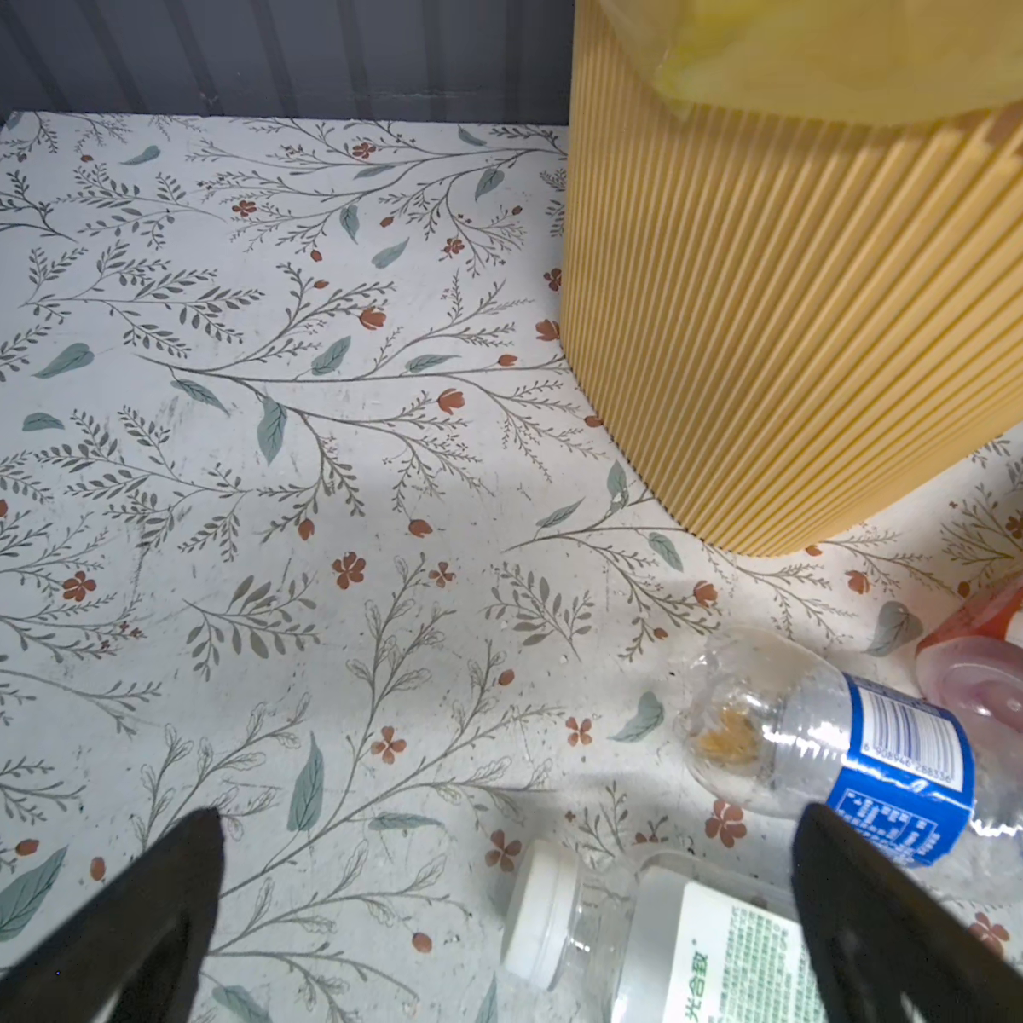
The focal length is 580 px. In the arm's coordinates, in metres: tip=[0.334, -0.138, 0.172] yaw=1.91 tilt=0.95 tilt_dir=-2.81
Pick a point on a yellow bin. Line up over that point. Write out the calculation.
Yellow bin: at (837, 296)
Where the gripper would land: (493, 841)
Offset right in the image ≈ 0.088 m
Offset up in the image ≈ 0.117 m
Image right, in the arm's axes = (cos(yaw), sin(yaw)) = (cos(1.91), sin(1.91)) = (-0.333, 0.943)
Image up, in the arm's axes = (-sin(yaw), cos(yaw)) = (-0.943, -0.333)
Move = offset right × image right + offset up × image up = 0.088 × (-0.333, 0.943) + 0.117 × (-0.943, -0.333) = (-0.140, 0.044) m
Goal = tip + move = (0.334, -0.138) + (-0.140, 0.044) = (0.194, -0.094) m
Length of the move = √((-0.140)² + 0.044²) = 0.147 m
Lined up before the move (within 0.02 m)? 0.147 ≥ 0.02, so no
